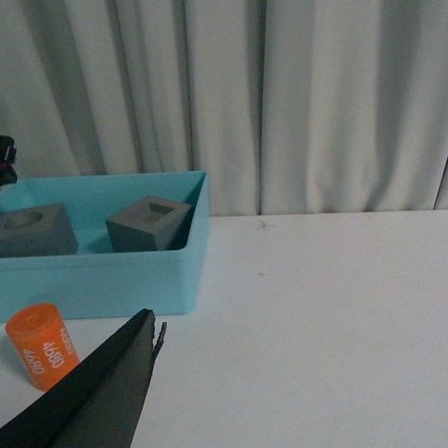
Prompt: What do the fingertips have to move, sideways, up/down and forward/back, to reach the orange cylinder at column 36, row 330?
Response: 8.6 inches left / 7.4 inches down / 6.9 inches forward.

